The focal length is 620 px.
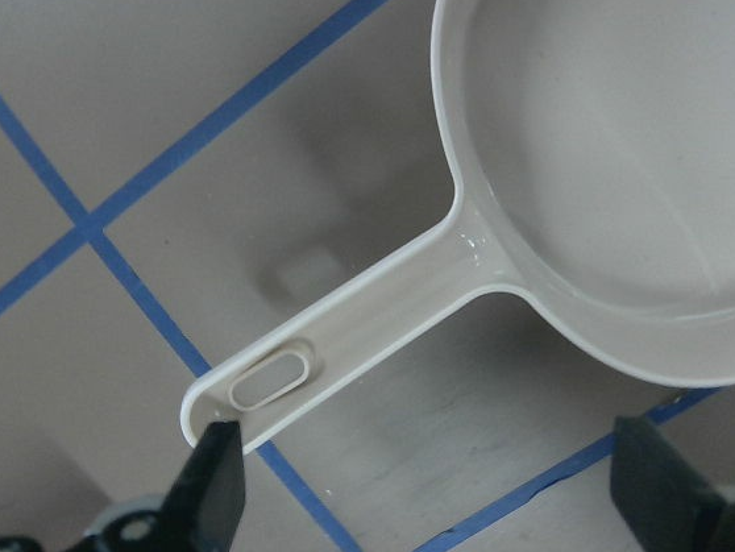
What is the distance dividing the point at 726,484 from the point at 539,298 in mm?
157

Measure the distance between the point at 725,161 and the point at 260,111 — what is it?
0.208 m

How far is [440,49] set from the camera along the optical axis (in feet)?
0.781

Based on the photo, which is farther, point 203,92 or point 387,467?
point 387,467

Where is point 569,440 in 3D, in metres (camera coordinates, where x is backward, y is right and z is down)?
(-0.303, 0.100, 0.082)

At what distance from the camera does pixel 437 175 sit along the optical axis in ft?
0.924

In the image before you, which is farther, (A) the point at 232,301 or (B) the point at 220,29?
(A) the point at 232,301

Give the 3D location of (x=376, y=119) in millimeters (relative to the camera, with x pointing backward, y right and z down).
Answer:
(-279, 4, -71)

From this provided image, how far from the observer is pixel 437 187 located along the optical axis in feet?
0.927

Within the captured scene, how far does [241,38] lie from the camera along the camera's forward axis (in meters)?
0.277

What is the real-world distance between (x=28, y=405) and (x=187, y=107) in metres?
0.179

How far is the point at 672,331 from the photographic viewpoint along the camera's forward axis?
0.277m

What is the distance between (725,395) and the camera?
0.291 metres

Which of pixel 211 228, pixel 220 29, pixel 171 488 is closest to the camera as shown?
pixel 171 488

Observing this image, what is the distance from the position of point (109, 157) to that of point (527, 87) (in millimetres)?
196

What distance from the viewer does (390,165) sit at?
283 millimetres

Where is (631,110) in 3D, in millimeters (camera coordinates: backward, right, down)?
(-265, 115, -72)

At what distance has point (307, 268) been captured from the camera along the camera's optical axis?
0.297 m

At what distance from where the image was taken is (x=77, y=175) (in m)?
0.299

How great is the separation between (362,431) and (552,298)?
118 millimetres

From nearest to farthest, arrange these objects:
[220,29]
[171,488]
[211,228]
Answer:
1. [171,488]
2. [220,29]
3. [211,228]

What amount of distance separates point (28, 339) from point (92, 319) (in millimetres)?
38
